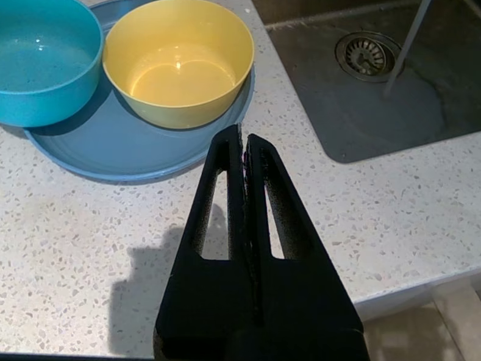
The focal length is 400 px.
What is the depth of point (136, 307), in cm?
26.2
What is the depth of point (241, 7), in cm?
42.1
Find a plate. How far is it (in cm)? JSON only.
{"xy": [109, 146], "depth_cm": 32.1}
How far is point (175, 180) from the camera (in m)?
0.31
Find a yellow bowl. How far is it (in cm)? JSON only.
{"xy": [179, 42], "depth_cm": 36.2}
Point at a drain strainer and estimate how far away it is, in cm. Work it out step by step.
Position in the image: (366, 49)
Edges: (338, 43), (393, 66)
Apparent size = √((393 - 338)² + (66 - 43)²) = 60 px
Real size ≈ 9.6 cm
Distance = focal length · real size / apparent size = 400 · 9.6 / 60 = 64.0 cm
